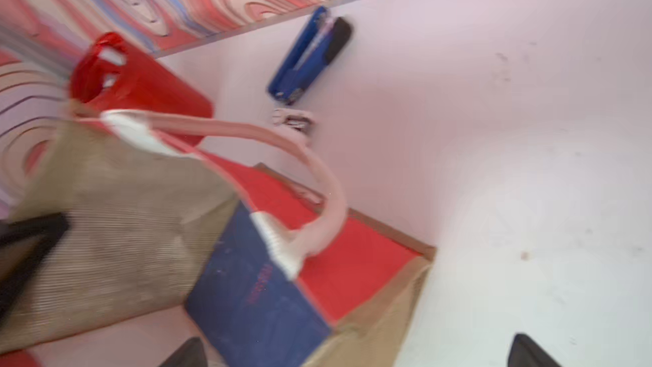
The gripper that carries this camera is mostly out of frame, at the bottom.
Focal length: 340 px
(1) Does the bag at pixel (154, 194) appear on the right-hand side relative to the gripper?
Solution: no
(2) Along the tool's pointing axis, how far past the tip is the bag (mm)? Roughly is fine.
Solution: 199 millimetres
